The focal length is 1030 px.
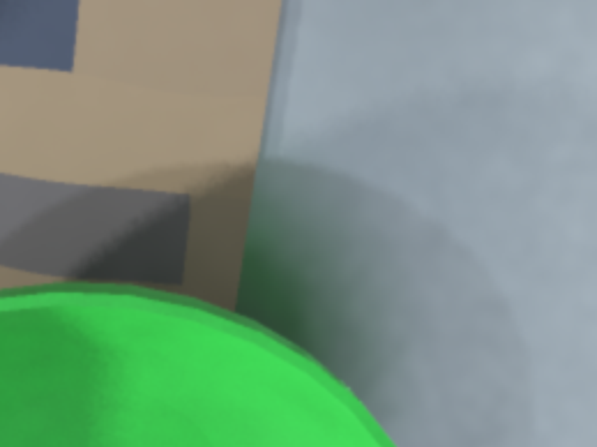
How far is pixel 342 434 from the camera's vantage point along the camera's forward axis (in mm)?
258

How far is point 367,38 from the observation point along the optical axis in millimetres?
248

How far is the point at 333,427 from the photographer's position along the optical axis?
10.19 inches

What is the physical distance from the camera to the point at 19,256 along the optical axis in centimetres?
25.7
